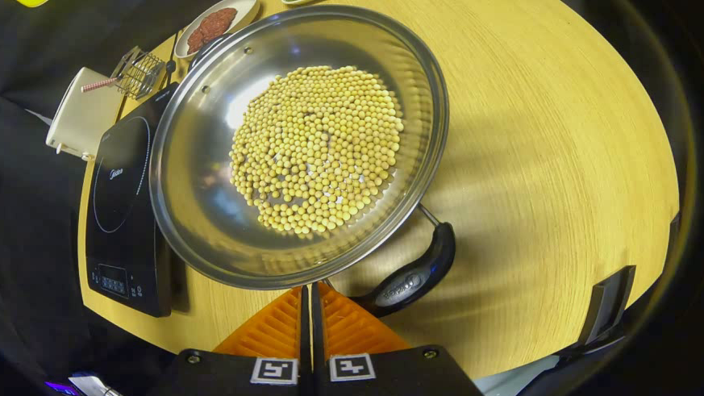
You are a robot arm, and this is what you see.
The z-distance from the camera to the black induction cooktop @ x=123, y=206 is 23.4 centimetres.
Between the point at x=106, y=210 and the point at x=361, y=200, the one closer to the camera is the point at x=361, y=200.
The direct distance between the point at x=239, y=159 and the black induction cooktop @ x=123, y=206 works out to 18.9 centimetres.
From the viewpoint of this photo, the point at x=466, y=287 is 18.1 centimetres away.
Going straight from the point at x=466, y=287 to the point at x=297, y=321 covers 14.1 centimetres.
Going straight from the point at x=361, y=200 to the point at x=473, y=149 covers 11.2 centimetres.
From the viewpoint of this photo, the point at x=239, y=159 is 23.2 centimetres away.
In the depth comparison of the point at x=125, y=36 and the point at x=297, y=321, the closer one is the point at x=297, y=321.
